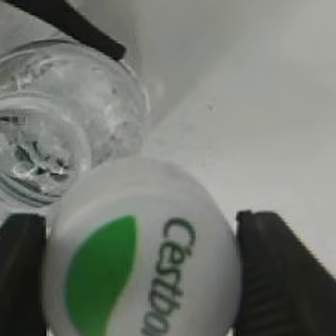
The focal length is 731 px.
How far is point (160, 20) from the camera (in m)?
0.313
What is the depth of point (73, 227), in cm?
11.0
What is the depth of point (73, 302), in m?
0.108
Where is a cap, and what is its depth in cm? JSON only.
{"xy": [141, 269], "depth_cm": 10.8}
